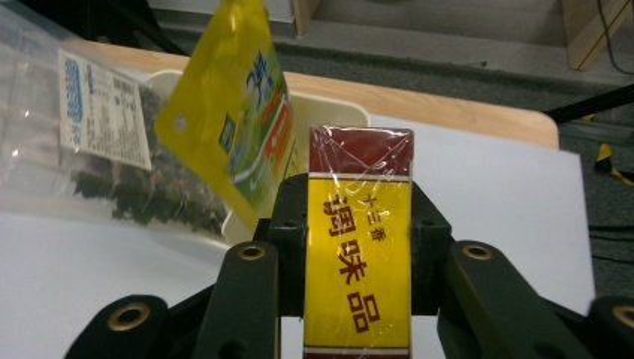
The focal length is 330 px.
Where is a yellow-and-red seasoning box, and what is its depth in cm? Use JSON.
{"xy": [359, 165], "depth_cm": 7.8}
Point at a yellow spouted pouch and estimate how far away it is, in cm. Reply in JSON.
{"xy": [225, 127], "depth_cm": 16.8}
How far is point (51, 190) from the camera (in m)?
0.19
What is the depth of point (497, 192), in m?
0.33
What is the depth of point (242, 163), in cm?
18.8
